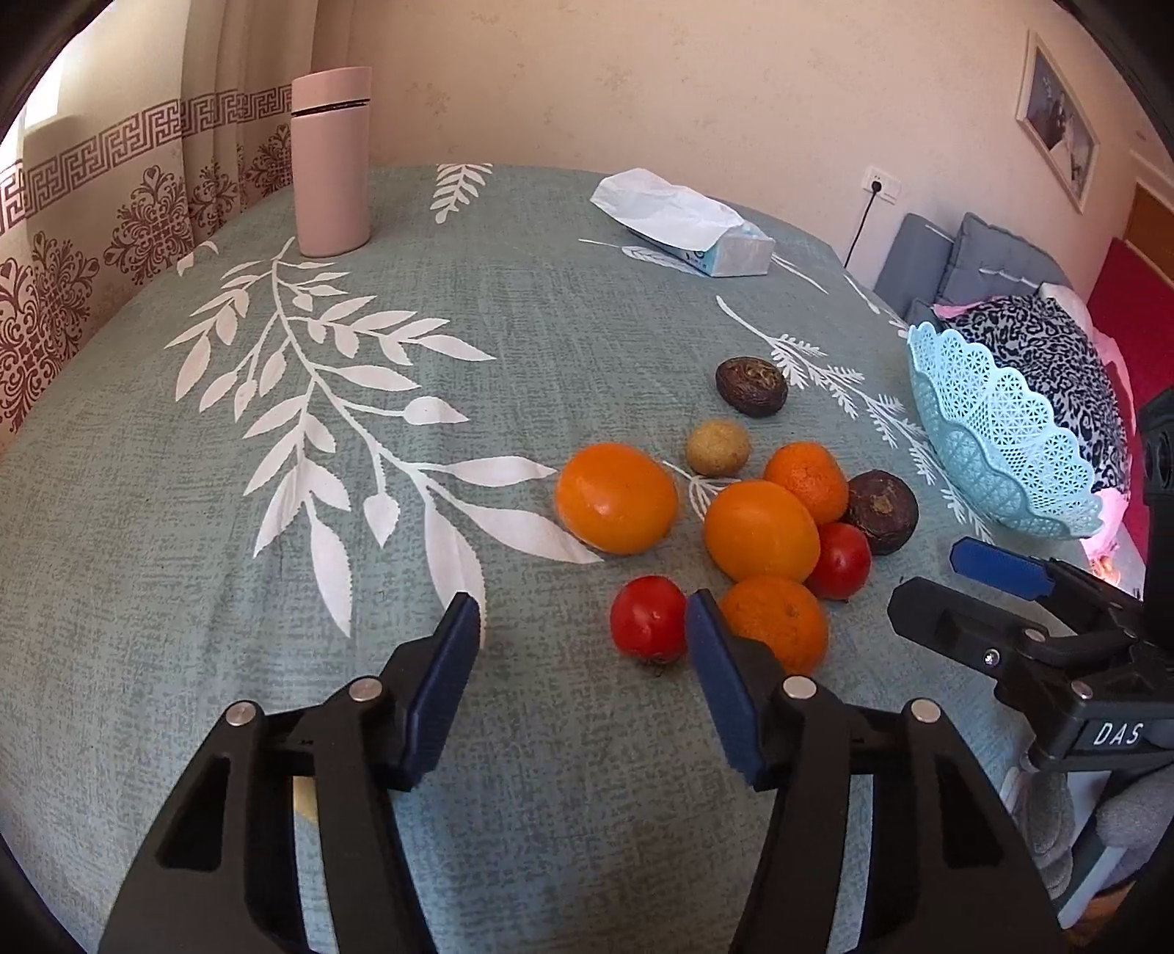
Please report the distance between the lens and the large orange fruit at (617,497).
I'd say 14.2 centimeters.
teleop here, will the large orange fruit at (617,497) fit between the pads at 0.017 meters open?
no
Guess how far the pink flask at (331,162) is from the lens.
About 23.6 centimeters from the camera.
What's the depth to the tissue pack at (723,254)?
About 33.4 centimeters.
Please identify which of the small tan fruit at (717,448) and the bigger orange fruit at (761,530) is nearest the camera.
The bigger orange fruit, I think.
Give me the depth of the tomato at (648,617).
12.2 centimeters.
